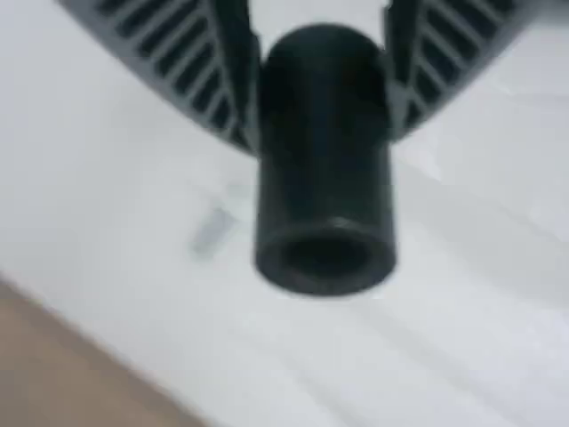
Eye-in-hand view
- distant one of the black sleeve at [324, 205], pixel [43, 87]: pixel [43, 87]
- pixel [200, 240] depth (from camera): 254 millimeters
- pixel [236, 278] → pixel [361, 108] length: 179 millimeters
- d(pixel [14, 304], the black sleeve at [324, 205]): 238 millimeters
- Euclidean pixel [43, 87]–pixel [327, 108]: 213 millimeters
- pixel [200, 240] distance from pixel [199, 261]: 13 millimeters
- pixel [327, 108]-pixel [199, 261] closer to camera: pixel [327, 108]
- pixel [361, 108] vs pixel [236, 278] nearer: pixel [361, 108]
